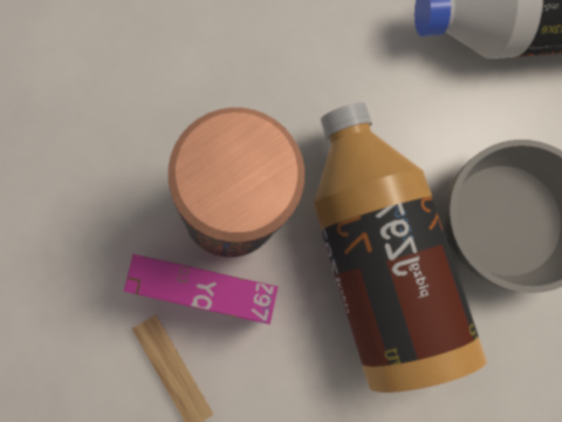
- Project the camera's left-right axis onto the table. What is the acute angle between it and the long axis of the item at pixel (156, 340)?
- 58°
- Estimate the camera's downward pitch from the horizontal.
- 80°
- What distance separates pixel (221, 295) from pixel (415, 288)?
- 4 in
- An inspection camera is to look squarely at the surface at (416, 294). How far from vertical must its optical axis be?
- 4°
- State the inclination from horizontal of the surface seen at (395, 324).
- 30°
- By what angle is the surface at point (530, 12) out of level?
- 33°
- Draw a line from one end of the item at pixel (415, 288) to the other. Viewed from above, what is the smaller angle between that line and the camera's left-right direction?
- 73°
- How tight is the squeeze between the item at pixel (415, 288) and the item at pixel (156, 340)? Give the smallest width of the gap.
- 4 in
